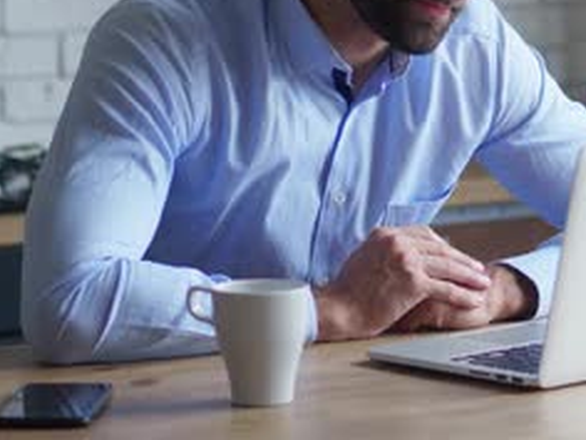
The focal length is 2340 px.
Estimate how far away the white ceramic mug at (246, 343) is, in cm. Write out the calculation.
Edge pixels: (187, 311), (315, 311)
Physical size ≈ 11.8 cm
Size in the image = 315 - 187 = 128 px
Distance from the camera = focal length × physical size / size in the image = 2340 × 11.8 / 128 = 215.7 cm
